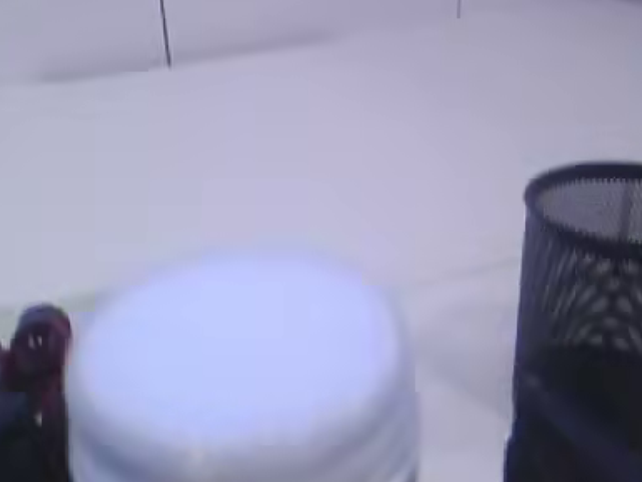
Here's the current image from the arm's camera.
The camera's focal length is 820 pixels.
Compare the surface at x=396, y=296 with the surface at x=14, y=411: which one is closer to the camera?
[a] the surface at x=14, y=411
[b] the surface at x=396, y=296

[a]

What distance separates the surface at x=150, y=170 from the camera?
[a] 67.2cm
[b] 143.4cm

[a]

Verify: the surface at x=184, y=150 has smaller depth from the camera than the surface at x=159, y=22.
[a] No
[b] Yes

[b]

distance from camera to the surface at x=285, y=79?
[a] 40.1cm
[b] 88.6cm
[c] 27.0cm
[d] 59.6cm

[b]

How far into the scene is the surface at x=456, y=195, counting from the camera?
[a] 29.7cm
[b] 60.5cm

[b]

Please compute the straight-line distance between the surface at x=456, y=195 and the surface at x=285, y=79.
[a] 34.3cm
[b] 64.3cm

[a]

